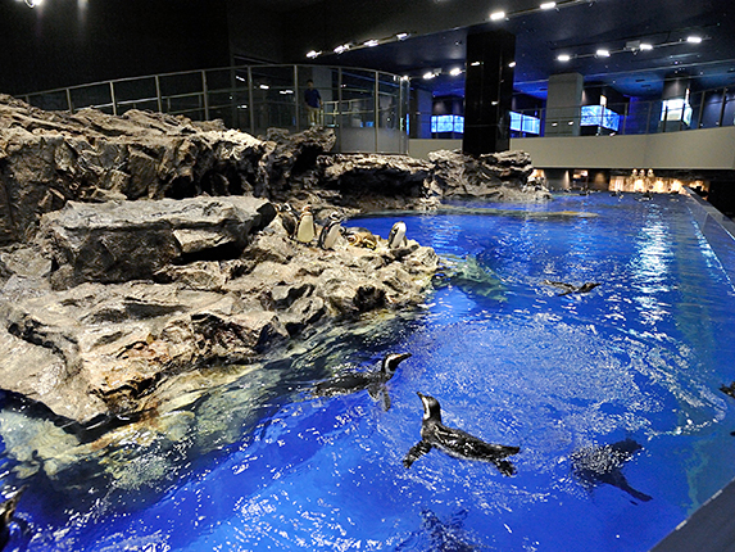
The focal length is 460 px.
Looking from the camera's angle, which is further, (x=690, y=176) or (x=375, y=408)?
(x=690, y=176)

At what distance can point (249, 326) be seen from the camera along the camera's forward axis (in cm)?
387

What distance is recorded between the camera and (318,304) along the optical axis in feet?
15.3

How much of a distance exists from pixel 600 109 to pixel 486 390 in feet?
66.4

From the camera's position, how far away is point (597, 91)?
913 inches

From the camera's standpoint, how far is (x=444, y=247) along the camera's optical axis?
8650 millimetres

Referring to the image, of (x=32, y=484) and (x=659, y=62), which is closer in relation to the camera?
(x=32, y=484)

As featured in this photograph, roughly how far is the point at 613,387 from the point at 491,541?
73.2 inches

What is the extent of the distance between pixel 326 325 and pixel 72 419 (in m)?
2.27

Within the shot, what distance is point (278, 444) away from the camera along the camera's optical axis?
2.76 metres

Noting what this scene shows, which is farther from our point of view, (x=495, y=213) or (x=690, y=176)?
(x=690, y=176)

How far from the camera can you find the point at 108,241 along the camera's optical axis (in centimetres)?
432

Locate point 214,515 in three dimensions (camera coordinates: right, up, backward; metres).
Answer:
(-0.73, -1.15, -2.21)

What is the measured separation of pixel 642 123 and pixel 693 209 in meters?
8.80

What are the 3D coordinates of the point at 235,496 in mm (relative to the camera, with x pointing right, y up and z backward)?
(-670, -1117, -2341)

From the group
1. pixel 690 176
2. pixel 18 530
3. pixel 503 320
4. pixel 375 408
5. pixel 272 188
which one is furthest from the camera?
pixel 690 176

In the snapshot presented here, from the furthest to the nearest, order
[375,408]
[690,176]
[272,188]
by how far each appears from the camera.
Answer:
[690,176]
[272,188]
[375,408]

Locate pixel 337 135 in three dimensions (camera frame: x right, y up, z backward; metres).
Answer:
(-0.83, 4.00, -13.08)

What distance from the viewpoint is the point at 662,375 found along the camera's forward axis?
11.4 ft

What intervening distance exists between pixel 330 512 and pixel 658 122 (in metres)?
21.0

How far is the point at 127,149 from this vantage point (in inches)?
241

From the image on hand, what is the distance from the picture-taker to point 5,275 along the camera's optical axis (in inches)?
185

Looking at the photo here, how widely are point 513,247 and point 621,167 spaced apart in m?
14.2
